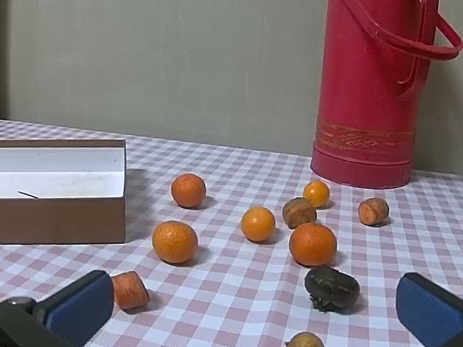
Question: If this photo were cropped to just its right half, would most of the dark wrinkled fruit at (333, 291) survive the crop? Return JSON.
Answer: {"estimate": "yes"}

Question: In a left-to-right mirrored copy of this picture, which half holds the dark wrinkled fruit at (333, 291): right or left? Return JSON.
Answer: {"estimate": "left"}

